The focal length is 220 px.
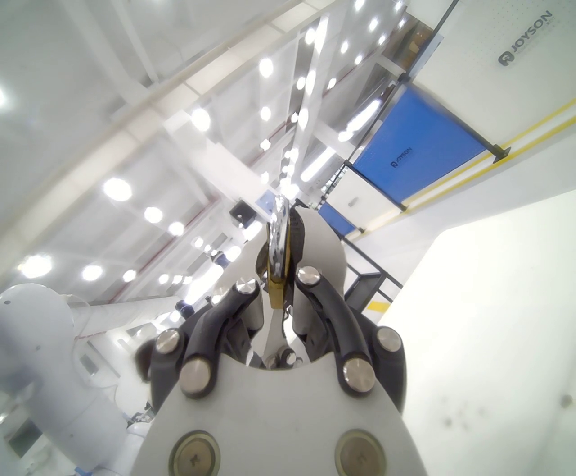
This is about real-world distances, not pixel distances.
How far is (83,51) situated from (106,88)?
47.5 cm

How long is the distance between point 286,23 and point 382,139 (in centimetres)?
251.4

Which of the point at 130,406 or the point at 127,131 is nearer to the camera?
the point at 127,131

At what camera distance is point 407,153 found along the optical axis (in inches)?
100.26

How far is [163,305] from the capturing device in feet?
20.415

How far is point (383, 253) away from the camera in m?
2.967

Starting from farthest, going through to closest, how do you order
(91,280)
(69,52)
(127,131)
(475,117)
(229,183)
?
(91,280) → (229,183) → (127,131) → (69,52) → (475,117)

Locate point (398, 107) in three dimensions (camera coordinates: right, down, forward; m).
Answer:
(1.178, -1.249, 2.168)

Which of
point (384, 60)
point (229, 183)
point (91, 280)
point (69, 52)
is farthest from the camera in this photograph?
point (384, 60)

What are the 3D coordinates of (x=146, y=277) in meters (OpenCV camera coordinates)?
(-3.547, 1.252, 5.442)

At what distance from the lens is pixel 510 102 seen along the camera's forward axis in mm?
1515

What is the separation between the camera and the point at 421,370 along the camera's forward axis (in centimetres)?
36.3

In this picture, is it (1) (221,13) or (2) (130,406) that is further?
(2) (130,406)

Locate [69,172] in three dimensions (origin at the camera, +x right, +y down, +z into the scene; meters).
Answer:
(-2.780, -0.716, 2.632)

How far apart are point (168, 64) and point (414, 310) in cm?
402.5

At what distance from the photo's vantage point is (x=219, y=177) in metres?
3.615

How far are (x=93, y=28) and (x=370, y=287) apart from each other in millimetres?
3728

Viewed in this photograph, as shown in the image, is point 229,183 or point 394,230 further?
point 229,183

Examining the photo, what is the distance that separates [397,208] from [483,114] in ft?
6.034

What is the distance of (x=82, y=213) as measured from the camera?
3.342 meters

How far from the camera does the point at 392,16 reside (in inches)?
184.79

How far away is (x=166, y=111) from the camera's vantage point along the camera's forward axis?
2876 millimetres

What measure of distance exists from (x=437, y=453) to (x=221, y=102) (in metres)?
4.512
